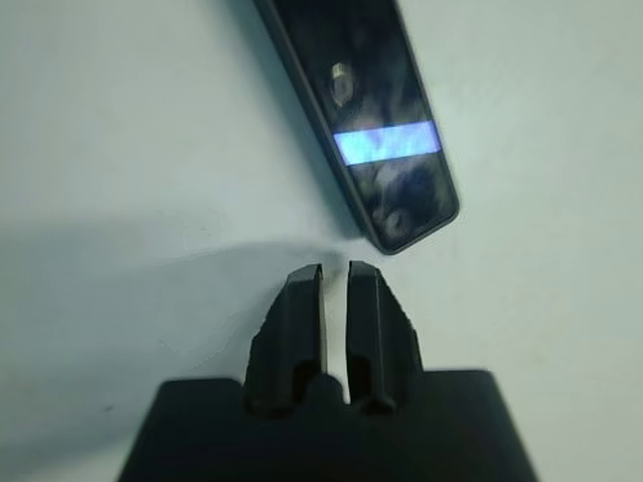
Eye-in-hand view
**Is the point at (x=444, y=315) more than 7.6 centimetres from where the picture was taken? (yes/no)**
Yes.

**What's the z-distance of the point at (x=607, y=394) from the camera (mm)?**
175

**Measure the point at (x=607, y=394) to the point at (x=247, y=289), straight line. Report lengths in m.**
0.184

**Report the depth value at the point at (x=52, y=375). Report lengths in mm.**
106

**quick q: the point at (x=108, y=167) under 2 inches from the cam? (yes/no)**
No.

